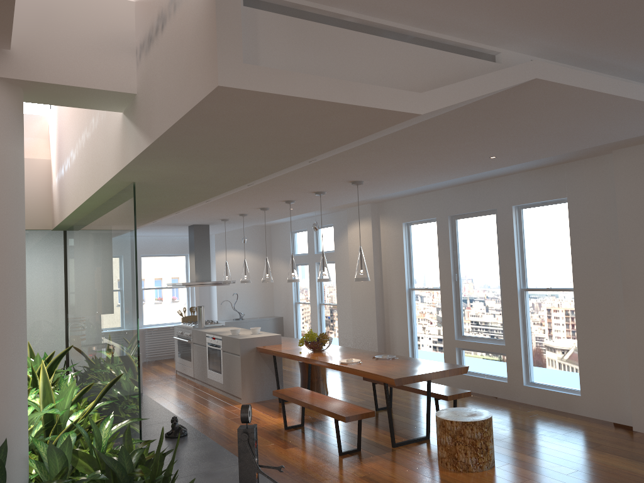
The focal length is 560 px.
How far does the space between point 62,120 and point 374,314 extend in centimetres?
533

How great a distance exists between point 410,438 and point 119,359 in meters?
2.92

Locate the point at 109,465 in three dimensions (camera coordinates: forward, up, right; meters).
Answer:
(2.72, -1.09, -1.03)

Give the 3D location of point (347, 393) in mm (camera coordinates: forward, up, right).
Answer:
(7504, -2044, 343)

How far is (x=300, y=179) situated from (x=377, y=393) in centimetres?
351

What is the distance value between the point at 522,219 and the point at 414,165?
98.1 inches

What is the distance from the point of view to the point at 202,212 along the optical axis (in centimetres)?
757

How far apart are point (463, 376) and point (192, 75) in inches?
248

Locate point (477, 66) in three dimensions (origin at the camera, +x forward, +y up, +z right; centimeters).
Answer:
(266, 83, 74)

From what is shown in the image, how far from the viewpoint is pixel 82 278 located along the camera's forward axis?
5.43 metres

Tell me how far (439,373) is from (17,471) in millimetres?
3520

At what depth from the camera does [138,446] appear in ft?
10.1

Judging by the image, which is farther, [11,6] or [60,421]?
[60,421]

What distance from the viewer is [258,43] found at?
2.07m

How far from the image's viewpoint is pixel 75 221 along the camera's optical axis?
564 centimetres

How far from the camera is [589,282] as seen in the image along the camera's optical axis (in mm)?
5833

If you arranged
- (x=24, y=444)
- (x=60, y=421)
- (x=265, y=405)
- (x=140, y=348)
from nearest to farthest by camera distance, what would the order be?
1. (x=24, y=444)
2. (x=60, y=421)
3. (x=265, y=405)
4. (x=140, y=348)

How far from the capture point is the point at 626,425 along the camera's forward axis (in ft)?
18.1

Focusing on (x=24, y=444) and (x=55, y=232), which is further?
(x=55, y=232)

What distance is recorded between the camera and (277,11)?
2.16 metres

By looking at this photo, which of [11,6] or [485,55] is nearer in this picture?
[11,6]

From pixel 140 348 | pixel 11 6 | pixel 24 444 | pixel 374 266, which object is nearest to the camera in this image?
pixel 11 6

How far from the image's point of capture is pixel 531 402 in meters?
6.47
